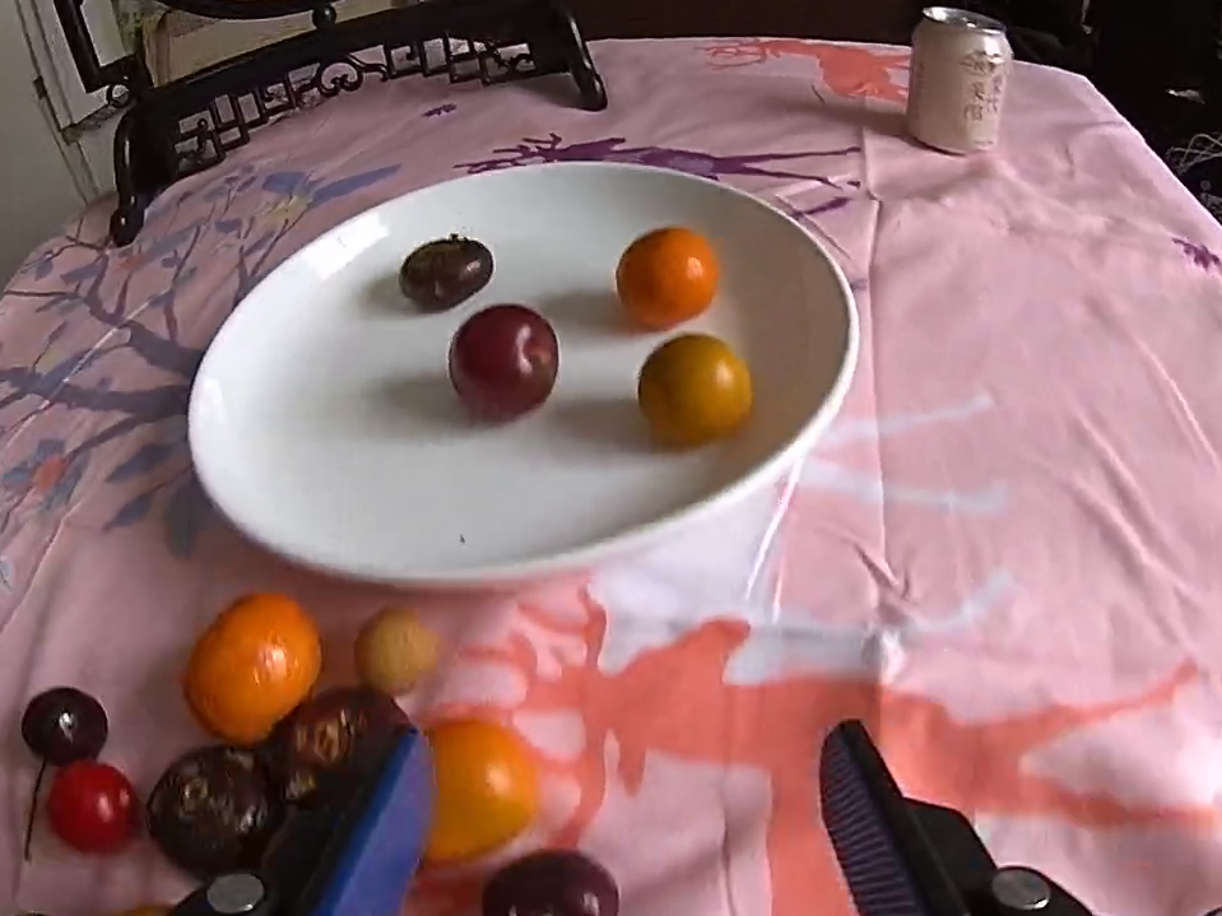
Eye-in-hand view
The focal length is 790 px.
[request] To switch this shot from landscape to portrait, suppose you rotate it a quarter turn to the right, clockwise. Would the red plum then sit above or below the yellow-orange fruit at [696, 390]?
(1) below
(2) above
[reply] 2
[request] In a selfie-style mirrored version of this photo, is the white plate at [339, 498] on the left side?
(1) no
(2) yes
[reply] 1
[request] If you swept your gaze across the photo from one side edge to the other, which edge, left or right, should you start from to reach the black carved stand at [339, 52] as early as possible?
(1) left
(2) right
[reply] 1
